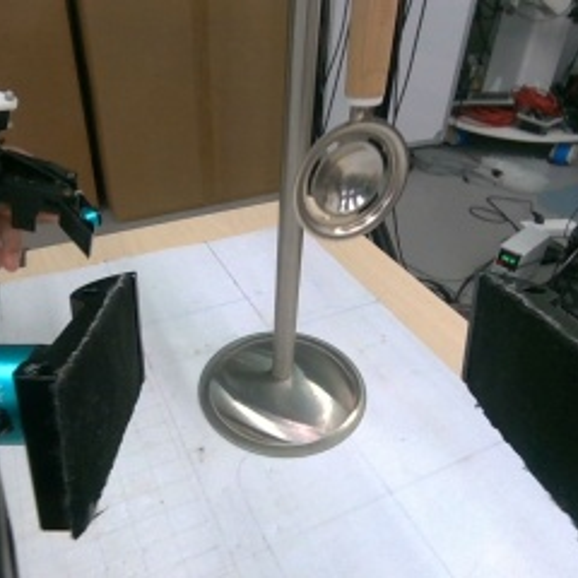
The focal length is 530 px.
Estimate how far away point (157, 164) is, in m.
1.984
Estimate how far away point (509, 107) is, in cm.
263.4
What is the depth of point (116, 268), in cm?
62.3
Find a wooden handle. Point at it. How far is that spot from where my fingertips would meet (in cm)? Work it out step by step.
Where the fingertips would meet: pixel (291, 318), depth ≈ 11.2 cm
Wooden handle: pixel (379, 25), depth ≈ 23.2 cm
Ahead = object depth − fingertip depth = 23.2 − 11.2 = 12.0 cm
Right of the fingertips ≈ 4.9 cm
Down from the fingertips ≈ -12.4 cm
Straight-line distance = √(ahead² + right² + down²) = √(12.0² + 4.9² + (-12.4)²) = 17.9 cm
